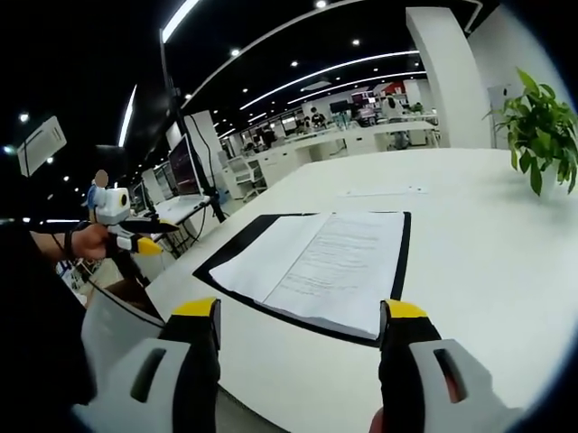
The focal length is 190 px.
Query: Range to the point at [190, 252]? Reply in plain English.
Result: In this image, the depth of the point at [190, 252] is roughly 23.4 inches.
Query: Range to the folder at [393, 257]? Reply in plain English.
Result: In this image, the depth of the folder at [393, 257] is roughly 11.3 inches.
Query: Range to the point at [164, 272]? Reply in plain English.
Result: In this image, the depth of the point at [164, 272] is roughly 20.4 inches.
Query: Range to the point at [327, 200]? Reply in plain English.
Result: In this image, the depth of the point at [327, 200] is roughly 23.7 inches.
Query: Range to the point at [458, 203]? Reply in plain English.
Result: In this image, the depth of the point at [458, 203] is roughly 13.6 inches.
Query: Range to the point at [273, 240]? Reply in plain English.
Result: In this image, the depth of the point at [273, 240] is roughly 18.9 inches.
